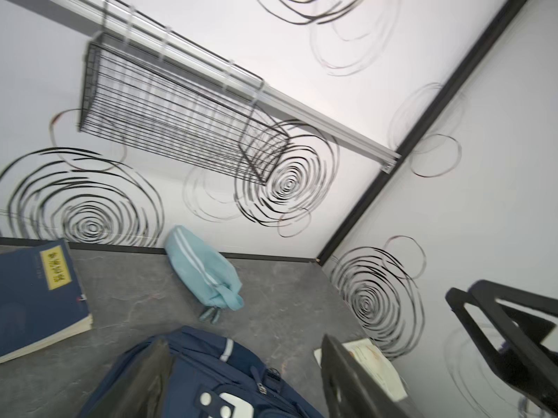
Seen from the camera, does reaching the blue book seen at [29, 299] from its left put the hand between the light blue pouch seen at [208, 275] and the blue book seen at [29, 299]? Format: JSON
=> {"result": "no"}
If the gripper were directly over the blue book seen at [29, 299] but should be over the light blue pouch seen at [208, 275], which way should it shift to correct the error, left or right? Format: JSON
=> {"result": "right"}
